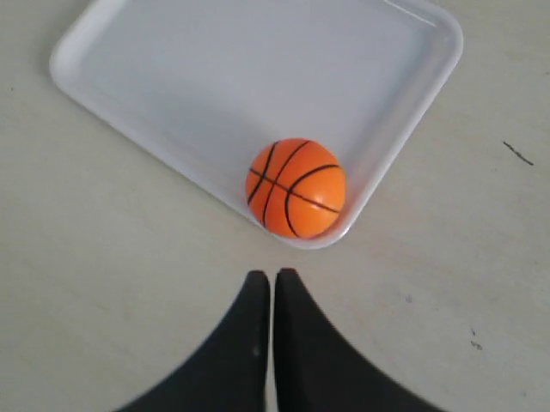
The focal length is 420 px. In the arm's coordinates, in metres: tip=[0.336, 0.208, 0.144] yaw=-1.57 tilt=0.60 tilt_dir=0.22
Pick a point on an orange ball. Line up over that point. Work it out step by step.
Orange ball: pixel (296, 188)
Spot straight below the gripper: (302, 293)
Gap right in the image ≈ 0.000 m
Gap up in the image ≈ 0.054 m
Image right, in the arm's axes = (cos(yaw), sin(yaw)) = (cos(-1.57), sin(-1.57)) = (0.001, -1.000)
Image up, in the arm's axes = (-sin(yaw), cos(yaw)) = (1.000, 0.001)
Move = gap right × image right + gap up × image up = 0.000 × (0.001, -1.000) + 0.054 × (1.000, 0.001) = (0.054, 0.000) m
Goal = tip + move = (0.336, 0.208) + (0.054, 0.000) = (0.390, 0.208) m
Distance to move = √(0.054² + 0.000²) = 0.054 m
Lined up before moving (within 0.02 m)? 0.054 ≥ 0.02, so no
